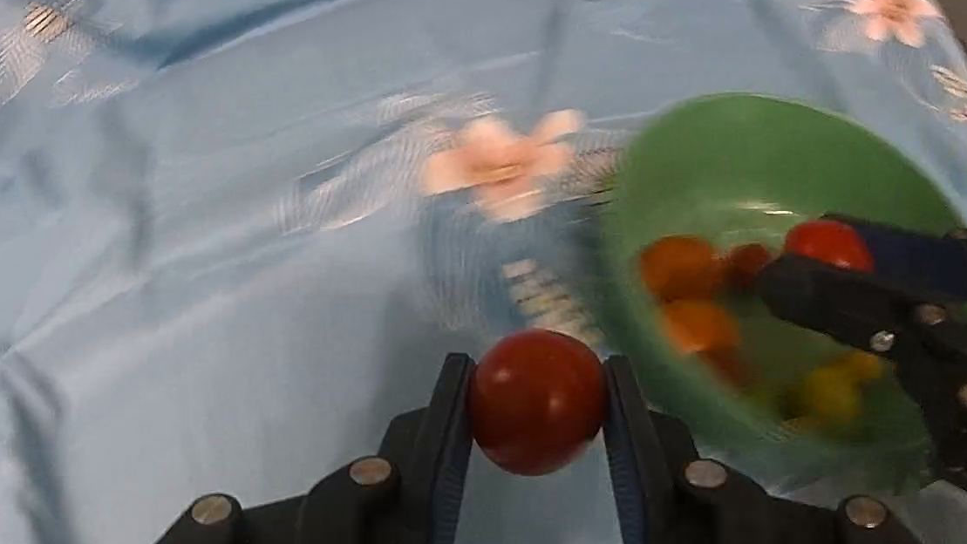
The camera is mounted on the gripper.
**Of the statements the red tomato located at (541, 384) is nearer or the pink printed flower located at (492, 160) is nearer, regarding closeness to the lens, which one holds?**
the red tomato is nearer

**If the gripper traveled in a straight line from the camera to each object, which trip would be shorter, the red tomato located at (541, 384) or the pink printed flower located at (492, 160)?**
the red tomato

